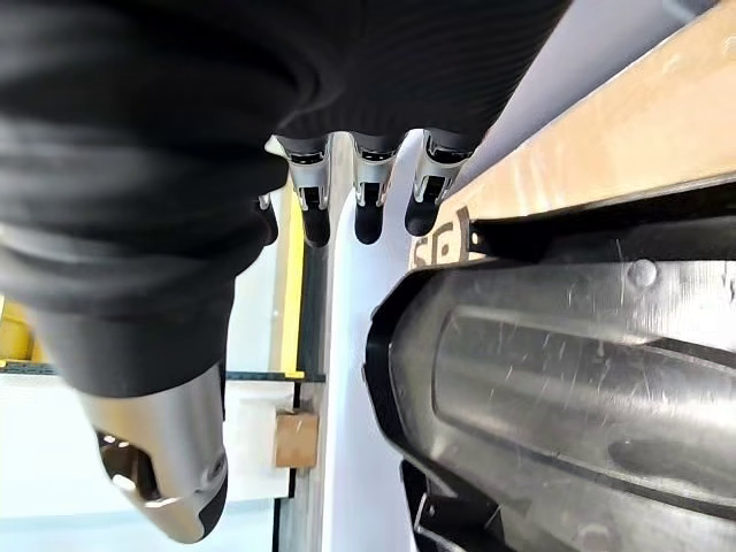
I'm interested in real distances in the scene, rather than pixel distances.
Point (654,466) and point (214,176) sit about 6.4 inches from each other.
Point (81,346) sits 2.4 inches from the camera.
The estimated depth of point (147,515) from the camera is 3.5 inches.
